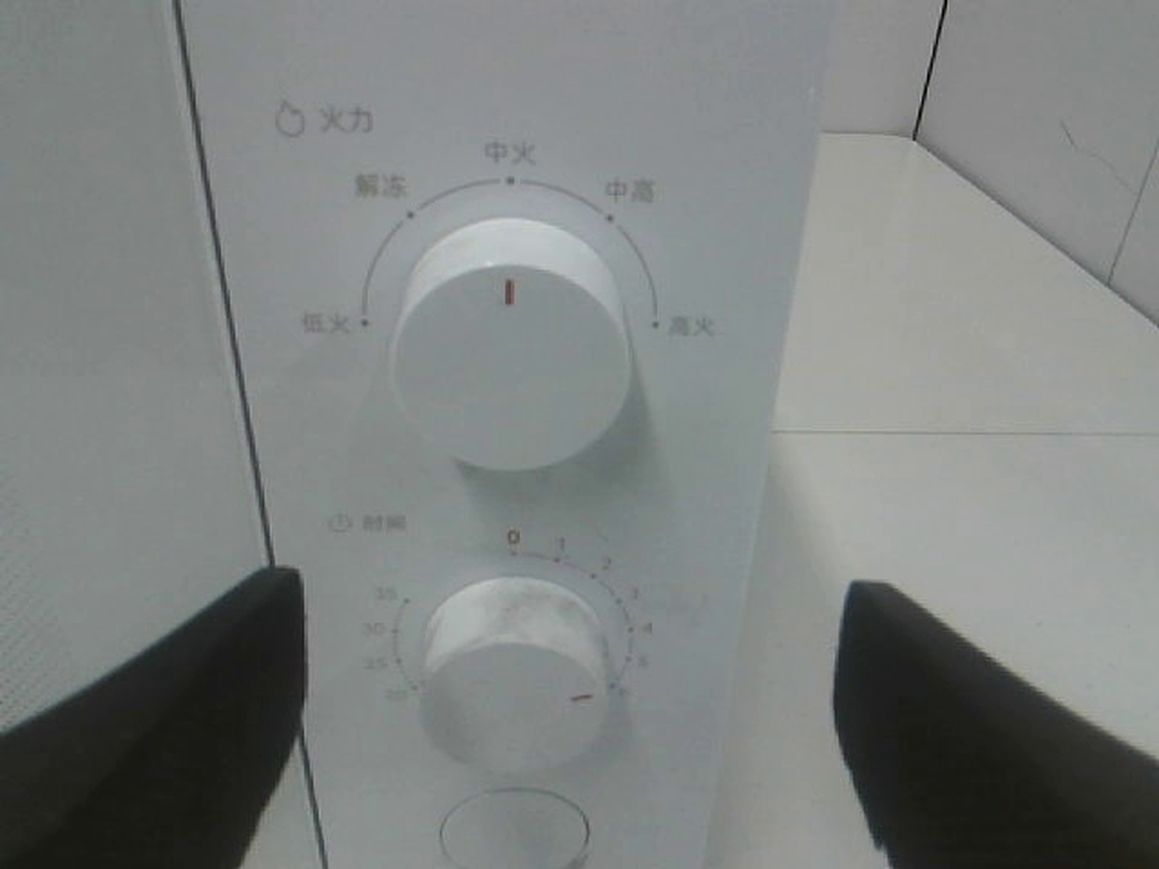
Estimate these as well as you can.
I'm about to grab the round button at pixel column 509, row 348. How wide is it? It's about 3.4 cm across.
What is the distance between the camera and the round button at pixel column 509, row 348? The camera is 13.3 cm from the round button at pixel column 509, row 348.
